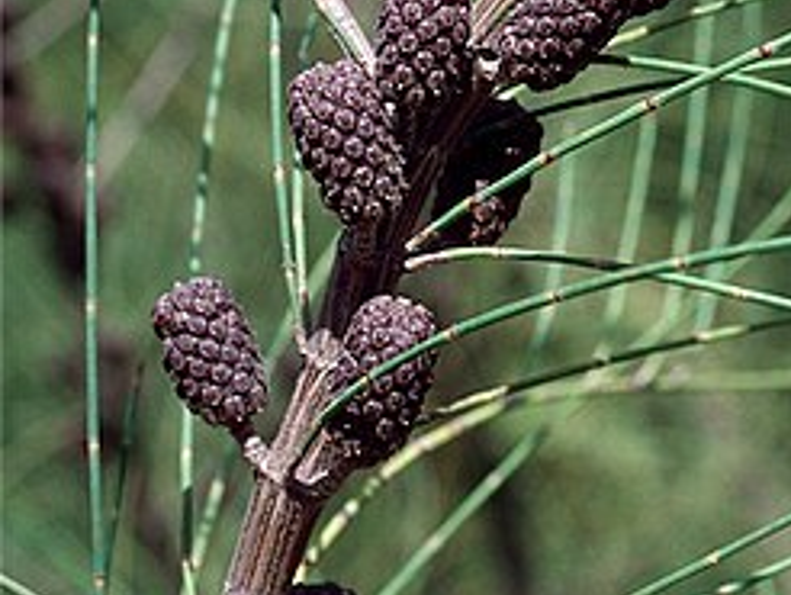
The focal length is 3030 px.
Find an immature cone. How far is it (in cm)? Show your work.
Position in the image: (348, 146)
Endpoints: (319, 65), (371, 252)
Size in pixels = √((371 - 319)² + (252 - 65)²) = 194 px
Physical size ≈ 1.8 cm
Distance from the camera = focal length × physical size / size in pixels = 3030 × 1.8 / 194 = 28.1 cm
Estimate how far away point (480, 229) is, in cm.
29.2
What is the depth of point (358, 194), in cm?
28.2
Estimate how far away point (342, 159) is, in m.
0.281
